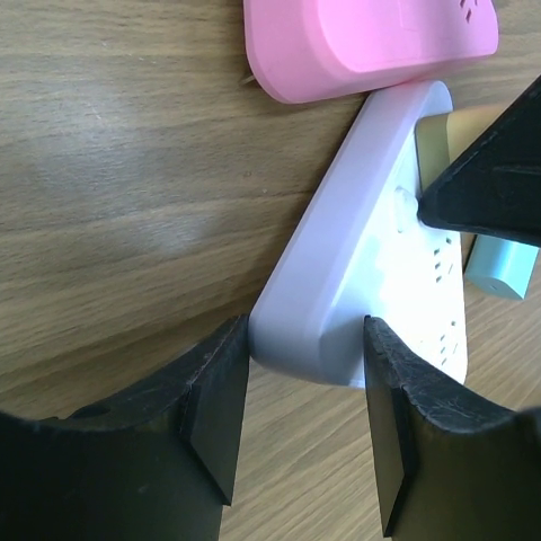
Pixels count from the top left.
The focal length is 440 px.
the tan plug seen at [455, 118] offset from the gripper tips along pointing direction ... 59 mm
required lateral move for the tan plug seen at [455, 118] ... right
